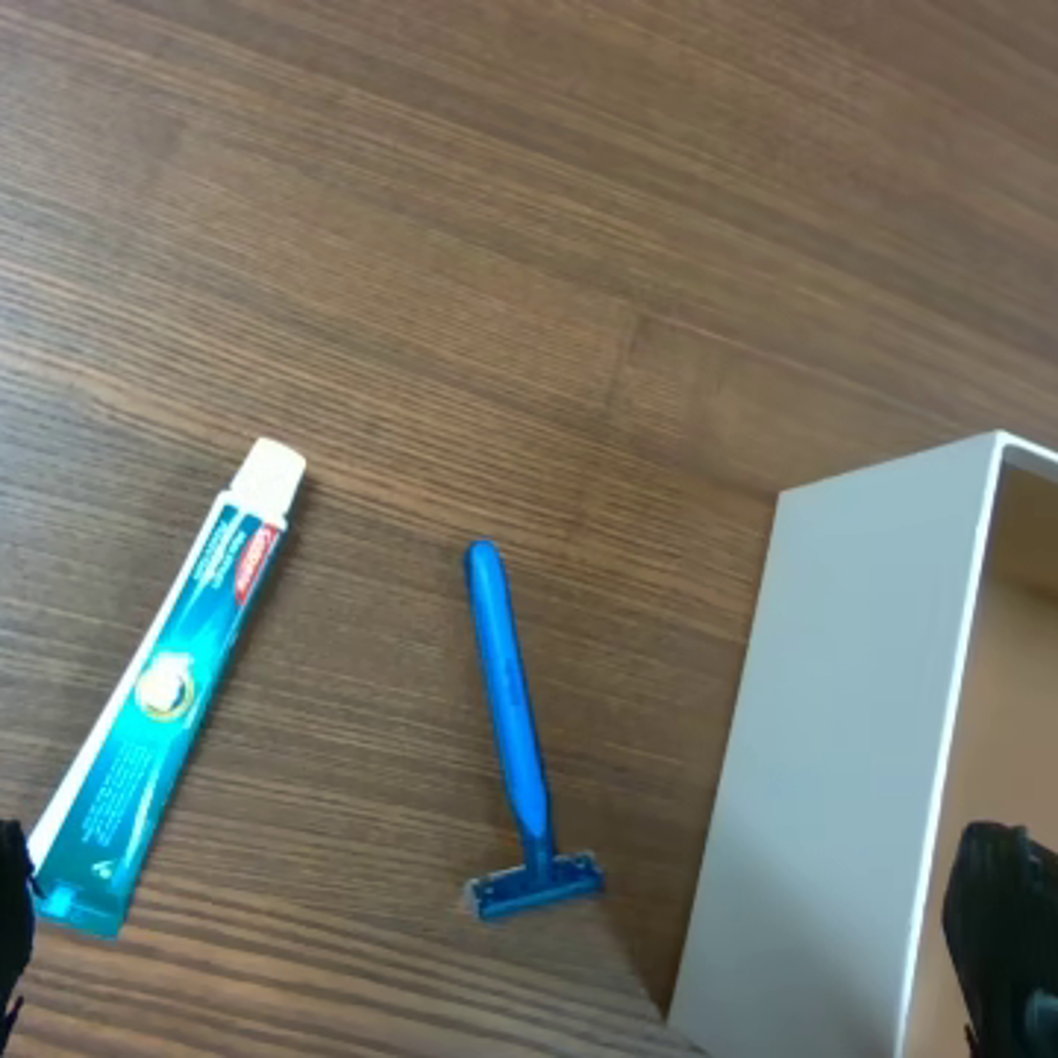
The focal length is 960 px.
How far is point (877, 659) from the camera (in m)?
0.270
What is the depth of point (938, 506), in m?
0.264
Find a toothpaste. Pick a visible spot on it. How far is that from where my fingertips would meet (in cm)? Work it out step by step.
Where the fingertips would meet: pixel (485, 869), depth ≈ 9.5 cm
Toothpaste: pixel (92, 836), depth ≈ 25.8 cm
Forward = object depth - fingertip depth = 25.8 - 9.5 = 16.3 cm
Right of the fingertips ≈ -10.8 cm
Down from the fingertips ≈ 4.9 cm
Straight-line distance = sqrt(forward^2 + right^2 + down^2) = sqrt(16.3^2 + (-10.8)^2 + 4.9^2) = 20.2 cm
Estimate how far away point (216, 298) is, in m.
0.296
